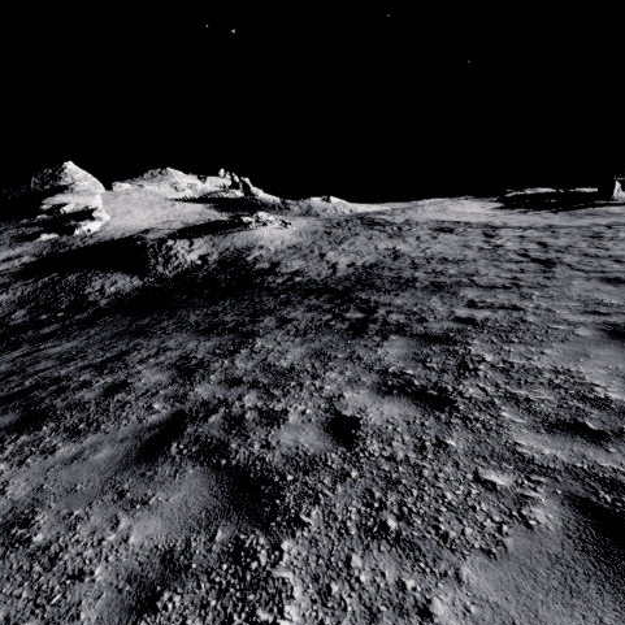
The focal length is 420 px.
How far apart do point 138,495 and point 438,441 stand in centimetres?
252

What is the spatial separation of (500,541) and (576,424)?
1.65 metres

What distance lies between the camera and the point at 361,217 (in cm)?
4247

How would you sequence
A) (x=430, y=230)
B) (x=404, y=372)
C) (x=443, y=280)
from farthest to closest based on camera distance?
(x=430, y=230)
(x=443, y=280)
(x=404, y=372)

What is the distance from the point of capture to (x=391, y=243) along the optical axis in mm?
24913

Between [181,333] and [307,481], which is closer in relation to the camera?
[307,481]

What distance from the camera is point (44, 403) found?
6394 mm

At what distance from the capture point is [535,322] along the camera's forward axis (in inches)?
258

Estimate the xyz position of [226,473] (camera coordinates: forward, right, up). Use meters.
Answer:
(3.57, -0.72, -1.35)

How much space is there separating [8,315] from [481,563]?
26.6 m

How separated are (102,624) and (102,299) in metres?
23.6

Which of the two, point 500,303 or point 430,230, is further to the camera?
point 430,230

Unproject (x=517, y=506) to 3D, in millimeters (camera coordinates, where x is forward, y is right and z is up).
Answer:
(2693, 1327, -1242)

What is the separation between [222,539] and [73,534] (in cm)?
116

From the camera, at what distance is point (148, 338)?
10412 millimetres

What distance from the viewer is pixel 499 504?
8.95 feet

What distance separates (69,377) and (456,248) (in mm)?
16576

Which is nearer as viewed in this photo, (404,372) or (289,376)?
(404,372)

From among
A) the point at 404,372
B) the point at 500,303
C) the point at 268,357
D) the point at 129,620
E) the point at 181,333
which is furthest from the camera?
the point at 181,333

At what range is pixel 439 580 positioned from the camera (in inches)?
88.3

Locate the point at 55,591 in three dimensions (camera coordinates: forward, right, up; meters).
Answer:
(2.57, -1.53, -1.66)

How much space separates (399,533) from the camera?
8.57ft

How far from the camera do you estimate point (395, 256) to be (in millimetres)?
19669
